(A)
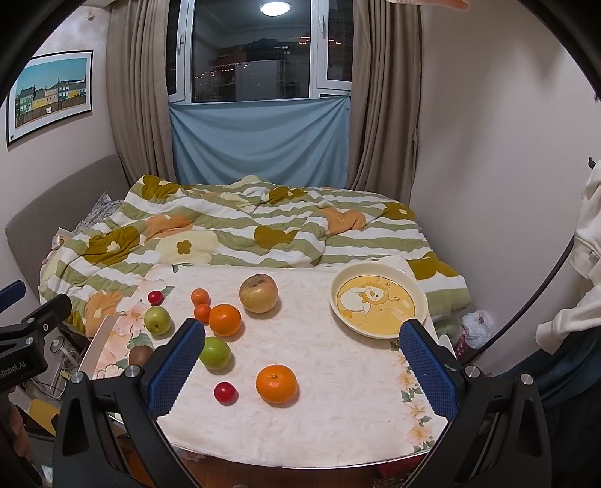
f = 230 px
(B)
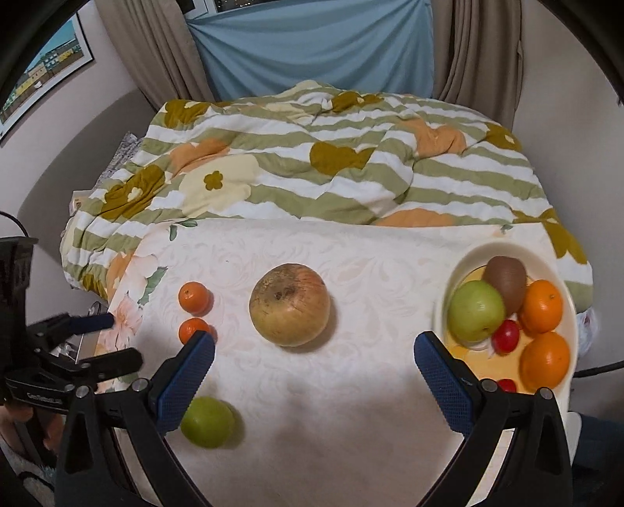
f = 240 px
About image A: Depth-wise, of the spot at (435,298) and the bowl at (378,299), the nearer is the bowl at (378,299).
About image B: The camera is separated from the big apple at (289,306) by 183 millimeters.
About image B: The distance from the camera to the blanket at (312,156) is 607 millimeters.
